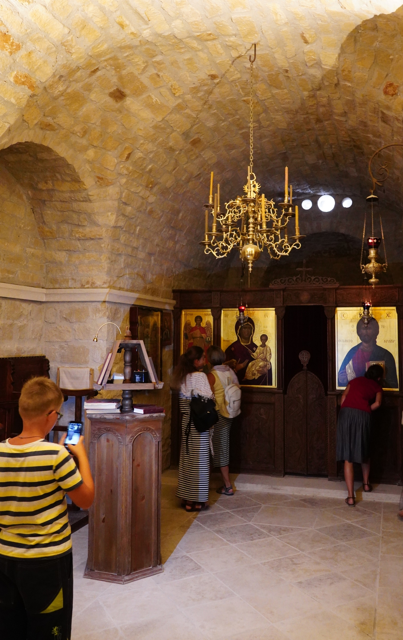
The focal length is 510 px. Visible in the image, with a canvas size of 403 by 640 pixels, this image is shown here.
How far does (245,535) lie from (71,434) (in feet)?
10.5

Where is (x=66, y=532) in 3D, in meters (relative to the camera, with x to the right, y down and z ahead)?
(-0.59, 0.92, 2.20)

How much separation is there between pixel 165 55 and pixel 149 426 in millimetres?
3168

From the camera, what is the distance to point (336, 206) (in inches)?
371

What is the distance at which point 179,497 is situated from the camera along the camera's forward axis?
5.65 meters

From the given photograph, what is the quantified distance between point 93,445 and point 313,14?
3719 mm

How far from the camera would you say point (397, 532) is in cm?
502

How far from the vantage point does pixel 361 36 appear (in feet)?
13.1

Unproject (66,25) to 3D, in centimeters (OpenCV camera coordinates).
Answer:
(-94, -206, 354)

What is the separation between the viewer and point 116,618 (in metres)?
3.30

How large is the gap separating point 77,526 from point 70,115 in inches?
153

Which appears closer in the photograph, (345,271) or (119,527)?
(119,527)

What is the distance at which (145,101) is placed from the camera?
4867 mm

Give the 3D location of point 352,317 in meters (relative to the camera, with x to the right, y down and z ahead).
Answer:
(2.04, -0.03, 6.81)

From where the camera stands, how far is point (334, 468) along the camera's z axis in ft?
22.1

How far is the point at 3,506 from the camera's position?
210 centimetres

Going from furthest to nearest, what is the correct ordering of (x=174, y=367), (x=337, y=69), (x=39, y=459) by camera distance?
(x=174, y=367), (x=337, y=69), (x=39, y=459)

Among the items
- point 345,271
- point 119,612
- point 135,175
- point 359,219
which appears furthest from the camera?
point 345,271

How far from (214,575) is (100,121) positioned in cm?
410

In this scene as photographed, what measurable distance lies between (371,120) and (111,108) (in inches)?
108

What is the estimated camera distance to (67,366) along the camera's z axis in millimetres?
5730

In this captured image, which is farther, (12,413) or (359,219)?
(359,219)

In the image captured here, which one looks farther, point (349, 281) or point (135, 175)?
point (349, 281)
